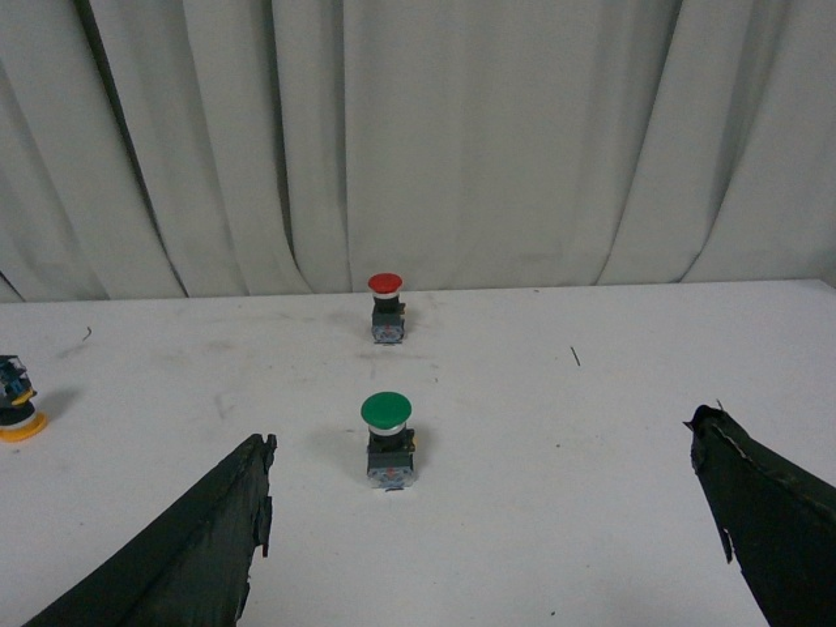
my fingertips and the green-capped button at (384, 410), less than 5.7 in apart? No
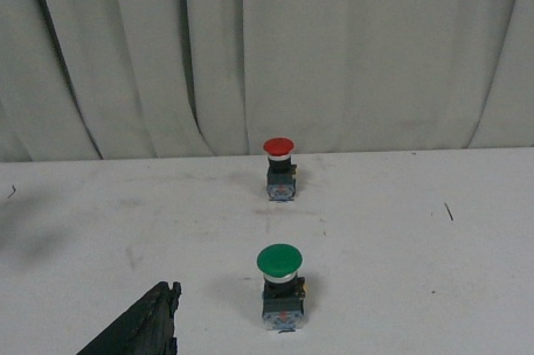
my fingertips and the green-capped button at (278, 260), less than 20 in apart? Yes
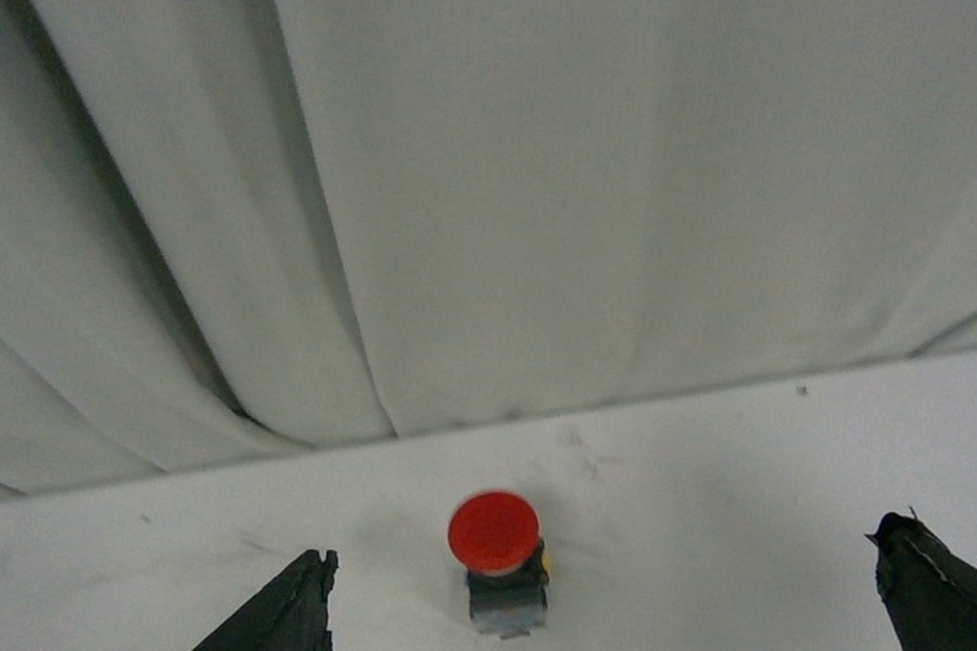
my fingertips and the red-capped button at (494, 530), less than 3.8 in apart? No
